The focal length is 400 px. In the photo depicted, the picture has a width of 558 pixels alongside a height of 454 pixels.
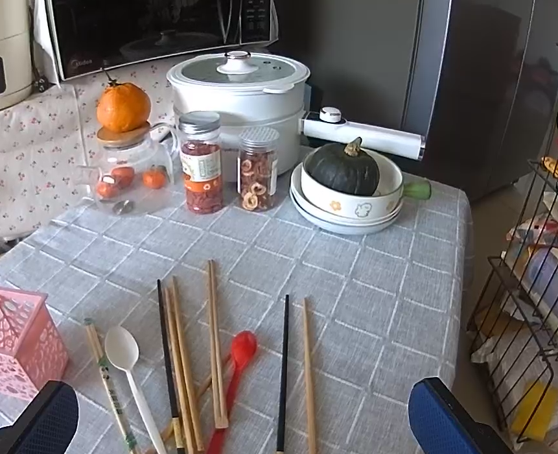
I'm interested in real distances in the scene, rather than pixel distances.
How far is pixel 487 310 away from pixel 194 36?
2.557 feet

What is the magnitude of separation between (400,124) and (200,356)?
0.660m

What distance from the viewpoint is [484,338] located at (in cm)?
65.7

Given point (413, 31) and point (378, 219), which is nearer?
point (378, 219)

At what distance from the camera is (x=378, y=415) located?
14.02 inches

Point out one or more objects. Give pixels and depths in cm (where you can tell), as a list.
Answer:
- red spoon (228, 394): 36.6 cm
- white spoon (126, 363): 37.4 cm
- pink perforated holder (14, 342)

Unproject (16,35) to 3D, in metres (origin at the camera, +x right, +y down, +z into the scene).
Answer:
(-0.483, -0.383, 0.576)

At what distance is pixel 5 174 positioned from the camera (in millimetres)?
660

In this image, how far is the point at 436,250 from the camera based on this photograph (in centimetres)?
55.7

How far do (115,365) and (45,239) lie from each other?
0.918 feet

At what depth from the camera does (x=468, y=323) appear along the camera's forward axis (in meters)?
0.703

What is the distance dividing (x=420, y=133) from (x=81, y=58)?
2.227 feet

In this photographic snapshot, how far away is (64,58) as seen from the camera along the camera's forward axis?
59.2 cm

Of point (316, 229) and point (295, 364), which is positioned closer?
point (295, 364)

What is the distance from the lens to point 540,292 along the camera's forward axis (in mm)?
497

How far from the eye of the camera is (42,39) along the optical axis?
60.5 centimetres

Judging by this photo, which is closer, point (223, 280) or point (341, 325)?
point (341, 325)

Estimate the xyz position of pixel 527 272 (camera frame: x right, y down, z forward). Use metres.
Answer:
(0.389, 0.060, 0.532)
